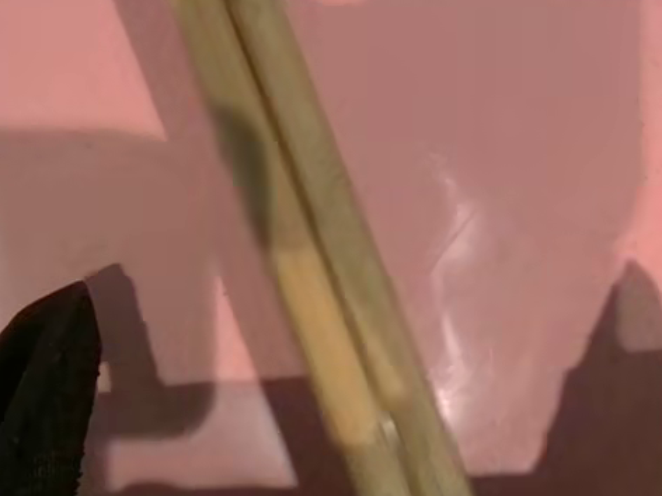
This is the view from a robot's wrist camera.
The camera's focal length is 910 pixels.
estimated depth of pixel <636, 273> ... 0.165 m
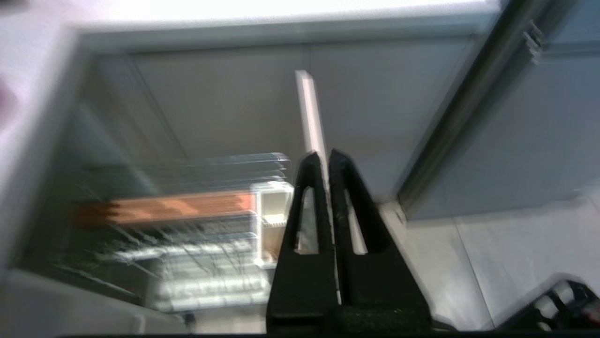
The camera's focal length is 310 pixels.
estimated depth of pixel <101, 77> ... 0.538 m
